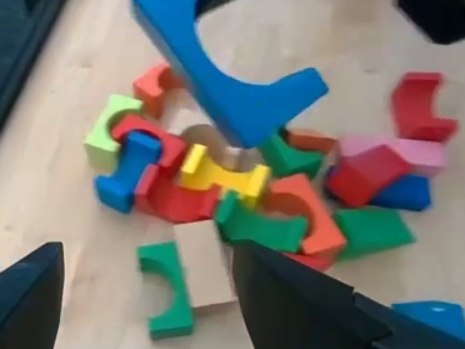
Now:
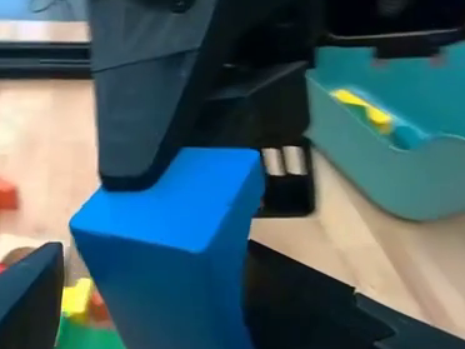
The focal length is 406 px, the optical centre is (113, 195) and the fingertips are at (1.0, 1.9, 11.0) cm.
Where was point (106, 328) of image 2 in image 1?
[278, 218]
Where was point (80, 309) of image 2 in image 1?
[254, 194]
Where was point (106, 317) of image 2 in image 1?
[279, 208]
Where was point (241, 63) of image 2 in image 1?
out of view
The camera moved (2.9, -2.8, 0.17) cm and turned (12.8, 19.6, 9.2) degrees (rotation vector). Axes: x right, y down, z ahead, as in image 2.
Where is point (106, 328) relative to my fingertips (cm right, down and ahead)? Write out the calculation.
Same point in image 1: (278, 218)
Lens distortion: small
With the camera's turn undone = (278, 218) rotated by (-12.8, -19.6, -9.2) degrees = (142, 292)
Disparity in x = 142 - 106 = 36 px
Pixels from centre = 142 - 113 = 29 px
Depth = (focal length * move right - pixels from centre * move ahead) / disparity = (406 * 2.9 - 29 * 0.17) / 36 = (1177.4 - 4.93) / 36 = 1172.47 / 36 = 32.6 cm
Right of the camera = (x - centre x) * depth / focal length = (106 - 113) * 32.6 / 406 = -0.6 cm
Down from the camera = (y - centre y) * depth / focal length = (328 - 195) * 32.6 / 406 = 10.7 cm
Offset = (right, down, depth) - fingertips = (-0.6, 10.7, 32.6) - (1.0, 1.9, 11.0) = (-1.6, 8.8, 21.6) cm
Between the fingers? no
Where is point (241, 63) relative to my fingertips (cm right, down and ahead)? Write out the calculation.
Same point in image 1: out of view, so can't triangulate
Depth by eye ≈ 14.3 cm
Right of the camera = (x - centre x) * depth / focal length = (241 - 113) * 14.3 / 406 = 4.5 cm
Down from the camera = (y - centre y) * depth / focal length = (63 - 195) * 14.3 / 406 = -4.6 cm
Offset = (right, down, depth) - fingertips = (4.5, -4.6, 14.3) - (1.0, 1.9, 11.0) = (3.5, -6.5, 3.3) cm
Between the fingers? no
